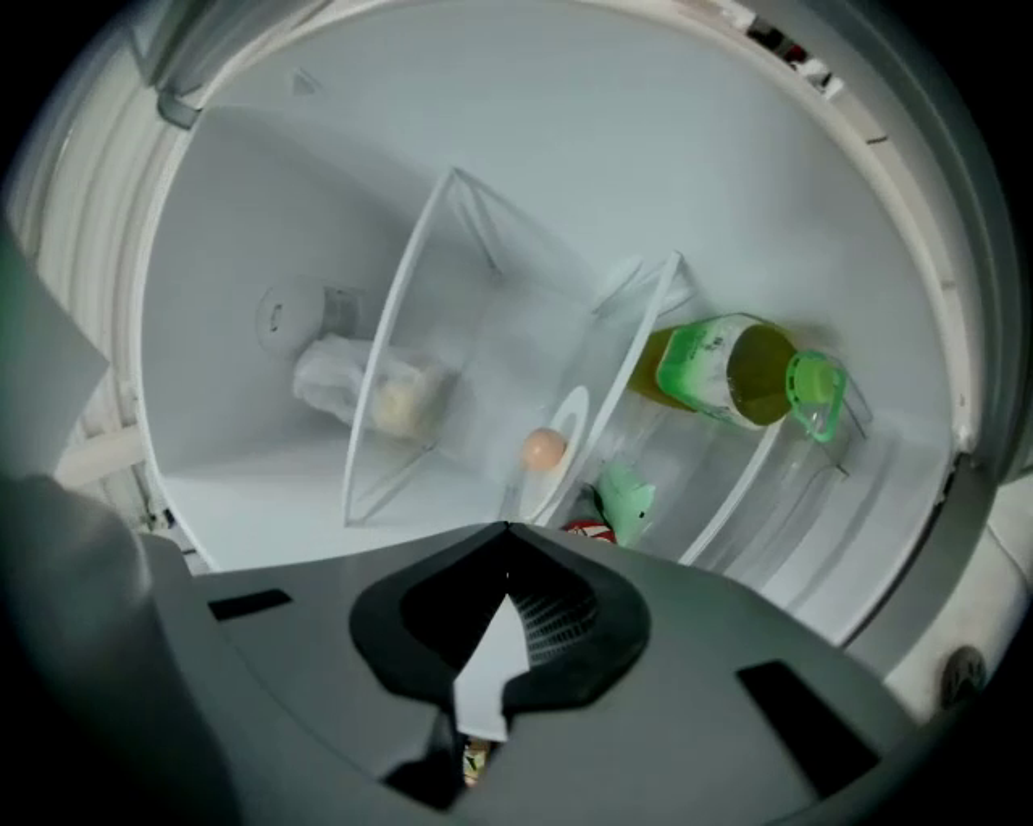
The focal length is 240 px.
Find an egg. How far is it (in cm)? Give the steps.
Position in the image: (543, 452)
Opposite edges: (543, 428), (543, 470)
Apparent span = 470 - 428 = 42 px
Real span ≈ 4.0 cm
Distance from the camera = focal length * real span / apparent span = 240 * 4.0 / 42 = 22.9 cm
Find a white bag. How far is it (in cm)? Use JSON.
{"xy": [410, 386], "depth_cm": 33.2}
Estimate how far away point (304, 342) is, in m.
0.293
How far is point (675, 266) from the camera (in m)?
0.159
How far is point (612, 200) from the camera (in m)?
0.139
